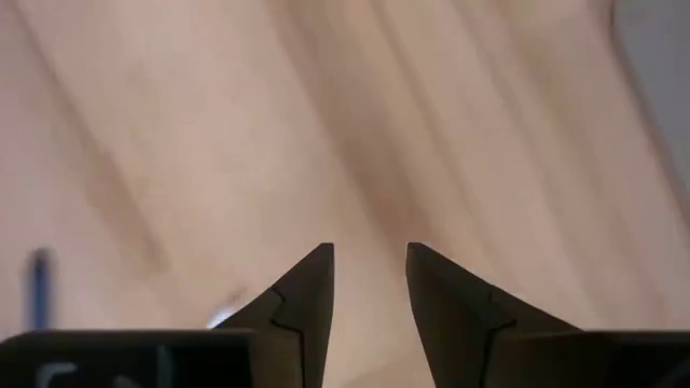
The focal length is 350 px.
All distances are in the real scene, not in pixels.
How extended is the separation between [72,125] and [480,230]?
224 mm

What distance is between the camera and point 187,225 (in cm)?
18.9

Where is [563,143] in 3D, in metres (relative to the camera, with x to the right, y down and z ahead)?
(0.114, -0.027, 0.179)

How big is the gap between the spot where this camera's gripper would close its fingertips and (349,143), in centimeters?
8.7

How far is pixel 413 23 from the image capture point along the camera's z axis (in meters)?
0.17

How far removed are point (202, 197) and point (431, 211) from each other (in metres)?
0.12

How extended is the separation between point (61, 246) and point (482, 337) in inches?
8.77

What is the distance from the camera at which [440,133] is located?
180 mm

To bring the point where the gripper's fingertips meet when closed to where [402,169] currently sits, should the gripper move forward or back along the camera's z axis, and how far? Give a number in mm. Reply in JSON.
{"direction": "forward", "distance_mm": 74}

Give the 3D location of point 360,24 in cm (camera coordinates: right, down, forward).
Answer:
(0.9, -8.7, 17.6)

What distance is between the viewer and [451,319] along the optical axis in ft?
0.25

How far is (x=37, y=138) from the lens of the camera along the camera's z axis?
0.19m

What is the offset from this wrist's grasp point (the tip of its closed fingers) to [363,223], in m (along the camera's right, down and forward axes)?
(0.001, -0.004, 0.077)

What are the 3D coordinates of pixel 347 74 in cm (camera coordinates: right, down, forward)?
(0.3, -6.2, 17.8)

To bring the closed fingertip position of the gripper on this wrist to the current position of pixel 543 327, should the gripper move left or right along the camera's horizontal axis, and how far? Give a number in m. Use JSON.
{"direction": "right", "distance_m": 0.024}

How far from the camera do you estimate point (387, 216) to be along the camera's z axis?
0.609ft

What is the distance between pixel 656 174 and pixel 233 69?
0.738ft

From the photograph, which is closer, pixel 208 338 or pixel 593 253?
pixel 208 338

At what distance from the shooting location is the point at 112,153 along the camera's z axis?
18.6cm

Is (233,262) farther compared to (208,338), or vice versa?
(233,262)

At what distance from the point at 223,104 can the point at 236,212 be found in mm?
58

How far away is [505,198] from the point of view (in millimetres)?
183

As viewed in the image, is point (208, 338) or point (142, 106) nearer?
point (208, 338)

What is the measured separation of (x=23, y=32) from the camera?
0.594 feet

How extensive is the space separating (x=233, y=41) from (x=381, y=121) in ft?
0.28
